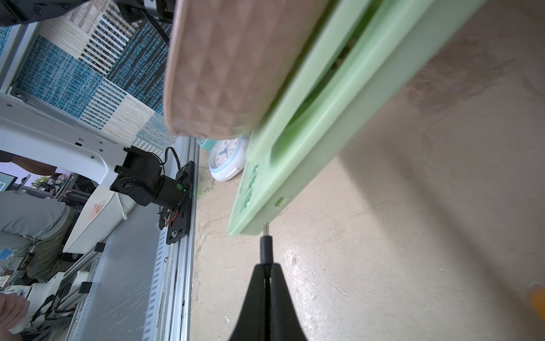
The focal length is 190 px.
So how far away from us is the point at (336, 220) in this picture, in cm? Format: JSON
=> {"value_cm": 22.3}
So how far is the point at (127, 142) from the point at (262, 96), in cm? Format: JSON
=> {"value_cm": 82.1}
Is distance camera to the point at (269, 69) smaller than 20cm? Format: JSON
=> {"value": true}
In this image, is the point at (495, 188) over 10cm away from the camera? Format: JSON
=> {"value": true}
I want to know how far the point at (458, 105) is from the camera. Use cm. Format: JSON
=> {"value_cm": 19.4}
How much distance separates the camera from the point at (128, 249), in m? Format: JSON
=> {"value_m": 0.550}
